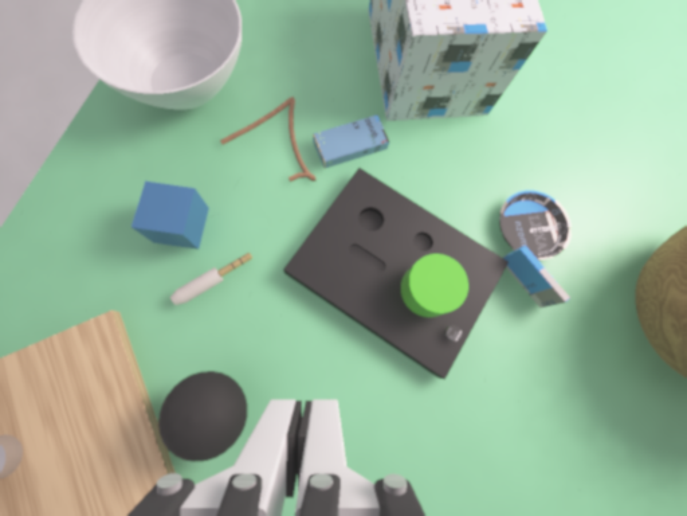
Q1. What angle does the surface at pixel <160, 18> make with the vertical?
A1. ~32°

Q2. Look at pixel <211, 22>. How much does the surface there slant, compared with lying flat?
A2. ~59°

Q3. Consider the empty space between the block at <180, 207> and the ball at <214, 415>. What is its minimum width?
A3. ~100mm

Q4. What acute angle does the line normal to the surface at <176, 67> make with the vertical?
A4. ~0°

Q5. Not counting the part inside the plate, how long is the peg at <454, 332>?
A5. ~6mm

